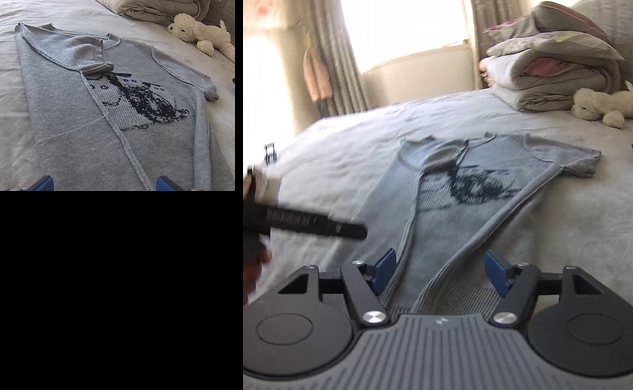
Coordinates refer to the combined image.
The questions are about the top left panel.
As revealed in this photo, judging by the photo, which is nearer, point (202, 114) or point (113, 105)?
point (113, 105)

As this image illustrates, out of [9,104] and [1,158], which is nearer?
[1,158]

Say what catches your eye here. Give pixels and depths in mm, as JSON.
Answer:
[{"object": "grey sweater", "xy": [96, 145], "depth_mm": 231}]

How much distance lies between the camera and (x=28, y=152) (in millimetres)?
202

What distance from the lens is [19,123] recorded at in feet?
0.750

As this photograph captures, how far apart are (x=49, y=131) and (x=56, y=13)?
51.2 centimetres

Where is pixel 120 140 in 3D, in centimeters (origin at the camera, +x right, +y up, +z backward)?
(0.3, -5.4, -24.8)

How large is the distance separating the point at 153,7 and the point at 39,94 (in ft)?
2.417

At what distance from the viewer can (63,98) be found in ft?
0.908

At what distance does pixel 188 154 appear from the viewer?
27.4cm

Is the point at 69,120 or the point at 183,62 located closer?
the point at 69,120

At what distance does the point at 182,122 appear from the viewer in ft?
1.068

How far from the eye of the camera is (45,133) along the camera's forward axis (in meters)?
0.213

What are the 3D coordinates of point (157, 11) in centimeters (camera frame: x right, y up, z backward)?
(17.7, 37.0, -85.6)

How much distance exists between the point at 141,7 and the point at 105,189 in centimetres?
78.5

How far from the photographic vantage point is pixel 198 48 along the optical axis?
756mm

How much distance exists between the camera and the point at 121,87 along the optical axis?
347mm

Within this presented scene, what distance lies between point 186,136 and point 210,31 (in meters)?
0.655
